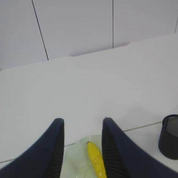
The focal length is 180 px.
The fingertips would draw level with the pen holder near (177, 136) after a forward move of 29.2 centimeters.
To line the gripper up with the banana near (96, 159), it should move 4.2 centimeters to the right and 31.5 centimeters down.
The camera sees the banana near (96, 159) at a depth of 51.6 centimeters.
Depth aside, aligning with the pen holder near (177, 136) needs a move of 24.6 centimeters to the right and 22.7 centimeters down.
